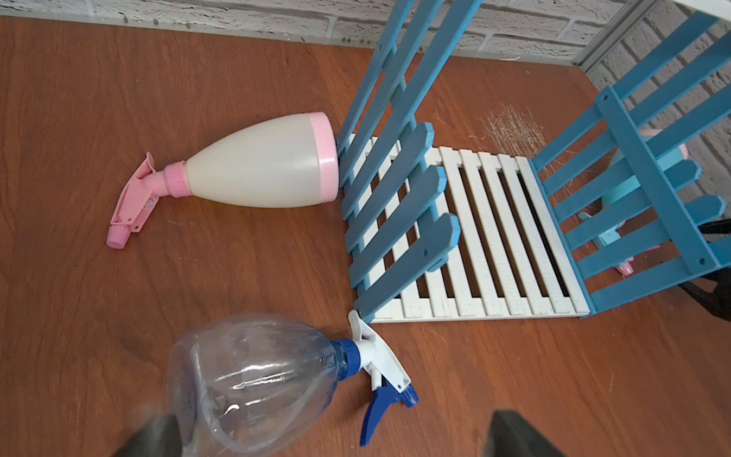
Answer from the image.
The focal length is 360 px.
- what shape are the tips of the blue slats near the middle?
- rounded
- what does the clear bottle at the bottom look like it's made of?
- it looks like it's made of clear plastic.
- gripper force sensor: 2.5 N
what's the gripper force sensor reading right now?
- 2.5 N
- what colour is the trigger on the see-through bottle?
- dark blue
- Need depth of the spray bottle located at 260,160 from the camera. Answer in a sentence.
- The distance from the camera to the spray bottle located at 260,160 comes out to 12.4 in.
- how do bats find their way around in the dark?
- most bats make high-pitched sounds and listen for the echoes.
